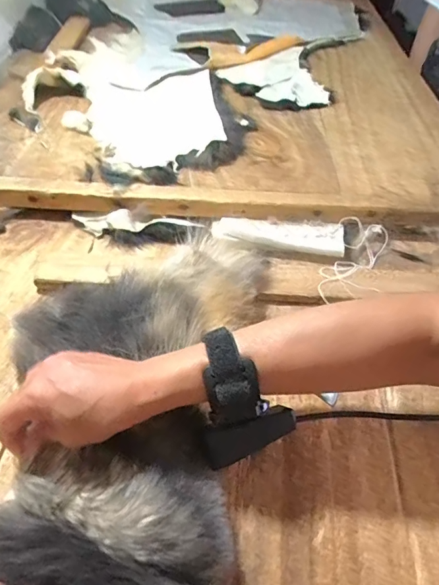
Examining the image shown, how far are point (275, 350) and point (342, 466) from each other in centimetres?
12.4

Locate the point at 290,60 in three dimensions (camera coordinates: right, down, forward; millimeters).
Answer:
(126, -413, 739)

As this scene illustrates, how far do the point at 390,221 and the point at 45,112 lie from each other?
50.8 centimetres

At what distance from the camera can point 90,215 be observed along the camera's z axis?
1.638 ft

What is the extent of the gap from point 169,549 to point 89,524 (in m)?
0.056

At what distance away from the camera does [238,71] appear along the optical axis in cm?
70.8

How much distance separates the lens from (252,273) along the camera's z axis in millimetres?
411

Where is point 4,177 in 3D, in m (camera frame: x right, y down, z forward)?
(-0.259, -0.139, 0.500)

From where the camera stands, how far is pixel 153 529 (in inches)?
10.33

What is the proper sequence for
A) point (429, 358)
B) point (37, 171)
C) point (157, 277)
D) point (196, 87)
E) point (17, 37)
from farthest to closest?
1. point (17, 37)
2. point (196, 87)
3. point (37, 171)
4. point (157, 277)
5. point (429, 358)

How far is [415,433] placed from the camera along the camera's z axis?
344 millimetres

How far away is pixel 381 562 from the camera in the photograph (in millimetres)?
286

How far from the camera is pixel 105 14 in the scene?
872mm

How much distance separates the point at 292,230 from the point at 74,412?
0.309 m

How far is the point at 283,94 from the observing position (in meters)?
0.652

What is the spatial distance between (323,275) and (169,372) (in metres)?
0.226

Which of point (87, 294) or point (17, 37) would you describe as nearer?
point (87, 294)

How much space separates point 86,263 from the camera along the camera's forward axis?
44.3 centimetres

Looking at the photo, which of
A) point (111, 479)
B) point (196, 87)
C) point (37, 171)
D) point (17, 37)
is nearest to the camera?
point (111, 479)

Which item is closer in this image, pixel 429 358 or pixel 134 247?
pixel 429 358

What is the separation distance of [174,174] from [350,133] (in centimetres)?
27.4

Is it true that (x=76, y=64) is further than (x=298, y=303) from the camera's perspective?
Yes

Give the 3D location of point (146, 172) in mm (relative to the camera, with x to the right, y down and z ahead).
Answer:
(-88, -143, 495)
